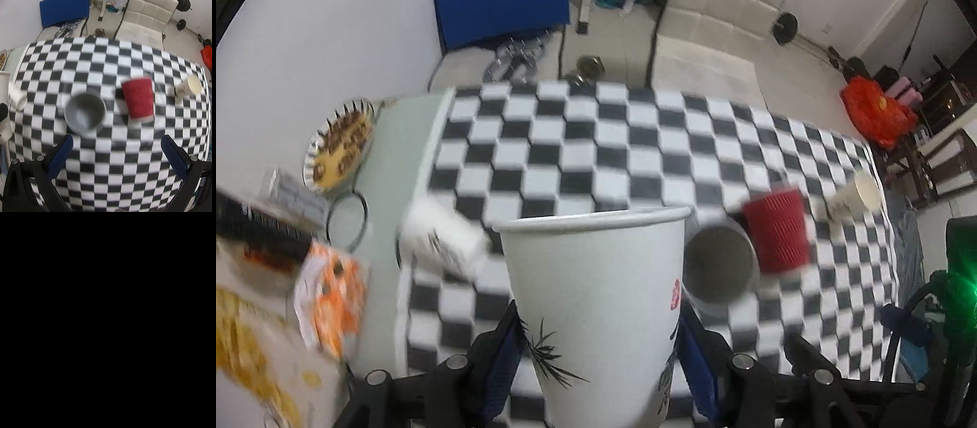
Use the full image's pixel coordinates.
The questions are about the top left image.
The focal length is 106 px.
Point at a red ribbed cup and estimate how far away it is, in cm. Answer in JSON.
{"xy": [139, 98], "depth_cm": 25.2}
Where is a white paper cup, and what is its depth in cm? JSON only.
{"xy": [187, 88], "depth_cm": 27.9}
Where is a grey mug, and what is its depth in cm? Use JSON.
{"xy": [85, 112], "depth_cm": 26.2}
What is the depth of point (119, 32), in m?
0.716
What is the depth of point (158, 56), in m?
0.370
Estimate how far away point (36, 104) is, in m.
0.272
